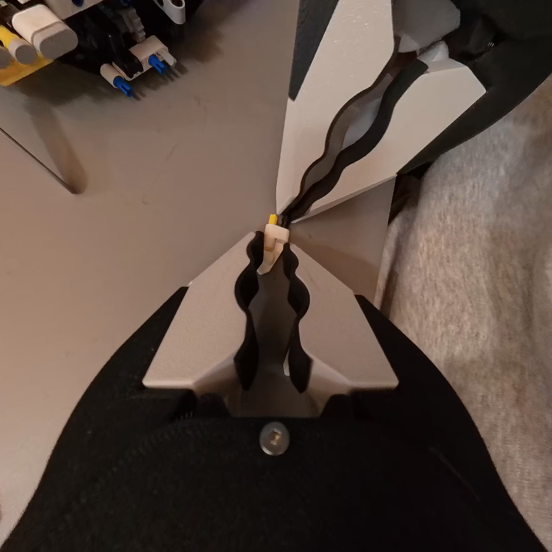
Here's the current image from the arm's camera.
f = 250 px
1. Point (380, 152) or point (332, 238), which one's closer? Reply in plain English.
Pretty sure it's point (380, 152).
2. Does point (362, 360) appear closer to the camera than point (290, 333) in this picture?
yes
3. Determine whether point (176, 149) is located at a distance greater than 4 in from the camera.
yes
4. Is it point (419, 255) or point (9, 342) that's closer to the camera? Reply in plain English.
The nearer one is point (9, 342).
